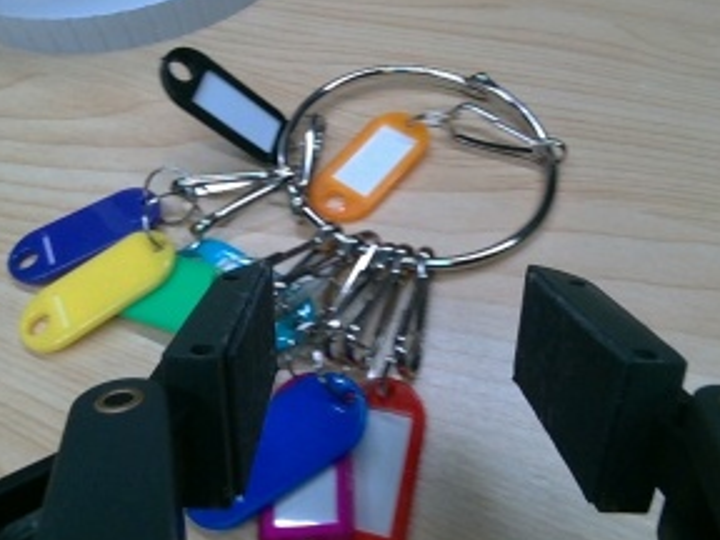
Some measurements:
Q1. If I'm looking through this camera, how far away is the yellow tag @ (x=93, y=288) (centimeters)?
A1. Depth: 15 cm.

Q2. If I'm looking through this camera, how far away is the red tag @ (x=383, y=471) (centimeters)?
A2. Depth: 12 cm.

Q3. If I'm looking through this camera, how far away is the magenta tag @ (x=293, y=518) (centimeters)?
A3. Depth: 12 cm.

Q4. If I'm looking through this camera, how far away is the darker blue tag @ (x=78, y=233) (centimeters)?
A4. Depth: 16 cm.

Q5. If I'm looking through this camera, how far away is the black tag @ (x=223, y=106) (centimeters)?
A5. Depth: 17 cm.

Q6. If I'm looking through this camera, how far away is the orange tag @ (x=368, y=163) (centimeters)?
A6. Depth: 17 cm.

